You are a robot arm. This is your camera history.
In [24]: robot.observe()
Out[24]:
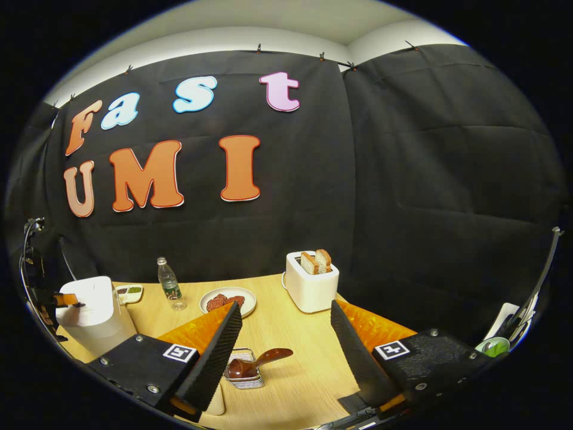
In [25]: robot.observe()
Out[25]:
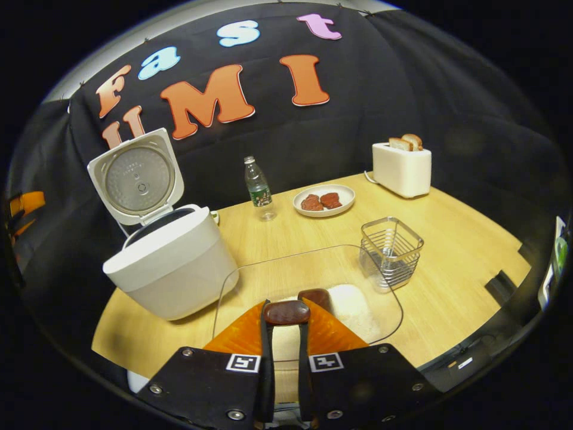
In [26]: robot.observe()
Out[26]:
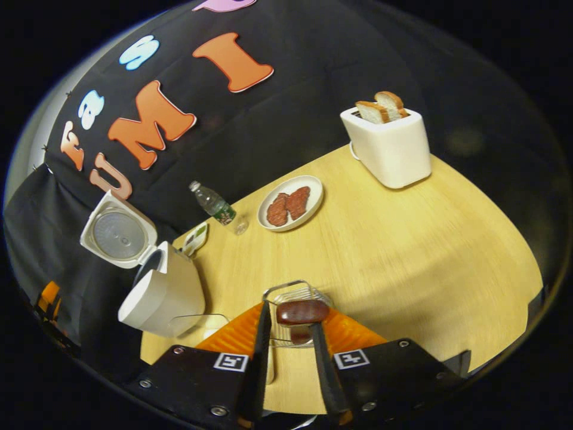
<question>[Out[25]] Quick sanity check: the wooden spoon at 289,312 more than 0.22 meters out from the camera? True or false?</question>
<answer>False.</answer>
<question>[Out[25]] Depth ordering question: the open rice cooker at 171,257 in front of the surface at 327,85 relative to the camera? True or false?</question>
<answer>True.</answer>
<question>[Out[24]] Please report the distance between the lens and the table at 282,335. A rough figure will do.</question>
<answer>Approximately 0.44 meters.</answer>
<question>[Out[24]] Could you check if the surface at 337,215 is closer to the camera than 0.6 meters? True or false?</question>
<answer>False.</answer>
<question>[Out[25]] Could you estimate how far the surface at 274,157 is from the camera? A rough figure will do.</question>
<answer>Somewhere near 0.79 meters.</answer>
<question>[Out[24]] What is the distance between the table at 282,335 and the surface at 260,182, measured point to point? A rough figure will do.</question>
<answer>I'd say 0.66 meters.</answer>
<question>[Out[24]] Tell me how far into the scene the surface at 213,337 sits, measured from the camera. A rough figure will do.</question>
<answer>Close to 0.08 meters.</answer>
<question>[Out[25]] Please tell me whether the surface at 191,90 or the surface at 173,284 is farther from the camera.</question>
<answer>The surface at 191,90.</answer>
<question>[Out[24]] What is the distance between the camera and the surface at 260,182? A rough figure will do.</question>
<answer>The depth is 0.81 meters.</answer>
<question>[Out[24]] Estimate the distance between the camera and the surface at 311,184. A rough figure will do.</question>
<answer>Maybe 0.87 meters.</answer>
